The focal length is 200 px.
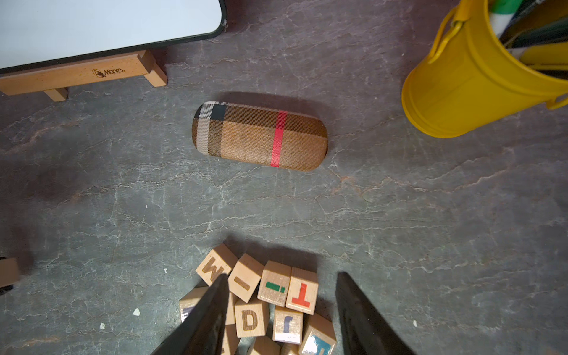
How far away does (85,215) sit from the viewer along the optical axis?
0.895ft

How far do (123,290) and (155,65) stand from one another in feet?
0.910

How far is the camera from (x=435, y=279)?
220 mm

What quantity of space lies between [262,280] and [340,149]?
16.6 centimetres

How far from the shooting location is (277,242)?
243mm

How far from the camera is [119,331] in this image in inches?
9.89

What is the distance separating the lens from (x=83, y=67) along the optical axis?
0.227 meters

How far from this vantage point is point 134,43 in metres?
0.229

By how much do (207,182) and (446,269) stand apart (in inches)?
11.62

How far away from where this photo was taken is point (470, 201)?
0.735ft

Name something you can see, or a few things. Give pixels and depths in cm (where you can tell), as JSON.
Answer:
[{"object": "plaid glasses case", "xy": [259, 136]}, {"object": "wooden stand", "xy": [83, 72], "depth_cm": 23.0}, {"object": "yellow pen cup", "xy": [467, 85], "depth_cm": 15.9}]

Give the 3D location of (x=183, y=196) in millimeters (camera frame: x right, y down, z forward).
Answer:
(-128, 28, 262)

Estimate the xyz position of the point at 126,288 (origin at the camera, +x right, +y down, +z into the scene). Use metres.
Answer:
(-0.198, 0.137, 0.256)

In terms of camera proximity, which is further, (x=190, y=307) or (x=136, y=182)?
(x=136, y=182)

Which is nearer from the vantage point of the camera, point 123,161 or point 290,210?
point 290,210

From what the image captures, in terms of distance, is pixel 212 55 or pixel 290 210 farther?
pixel 212 55

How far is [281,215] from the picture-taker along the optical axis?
246 millimetres

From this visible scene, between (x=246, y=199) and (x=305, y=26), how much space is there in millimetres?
229
